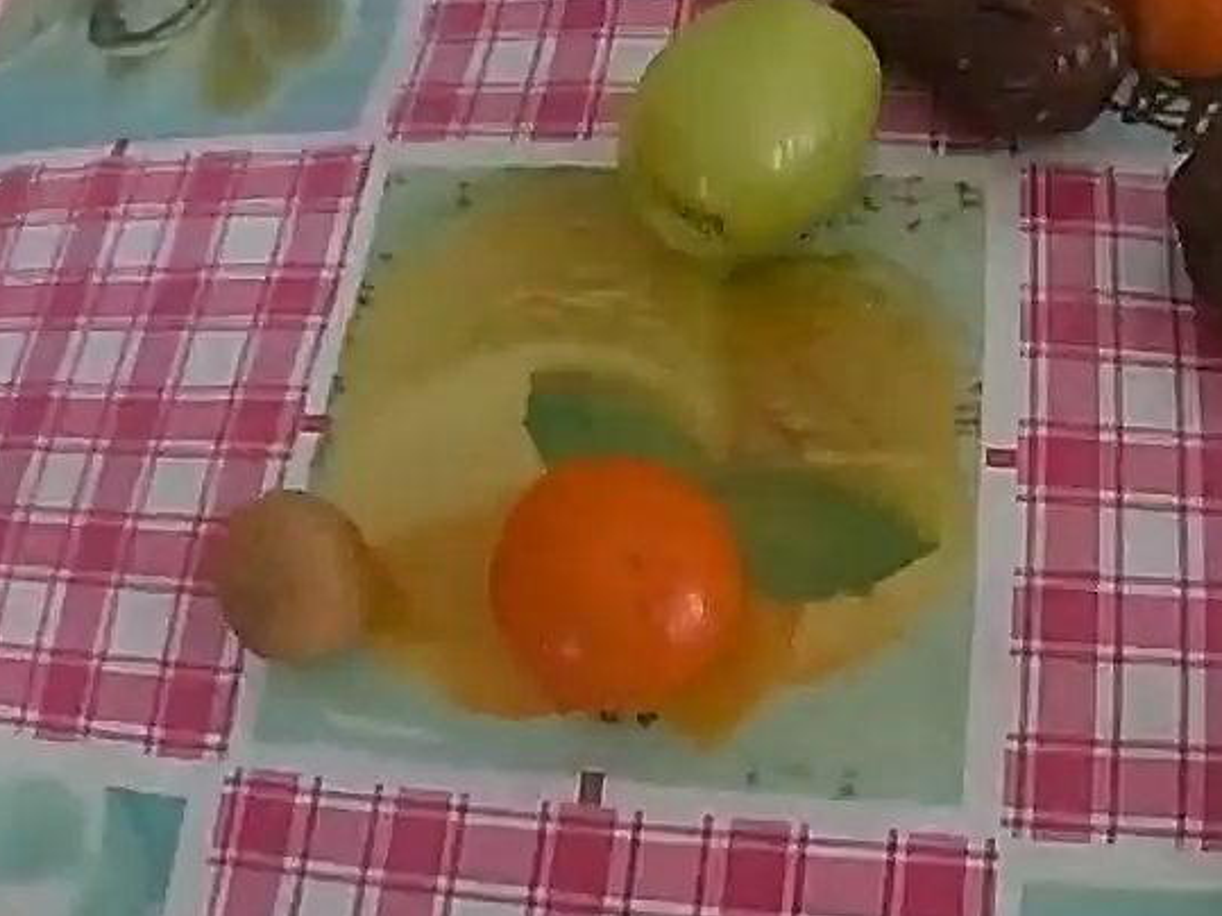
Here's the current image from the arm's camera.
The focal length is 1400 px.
Any idea how wide the orange seen at [620, 590] is, in centimeters? Return JSON. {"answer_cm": 3.6}
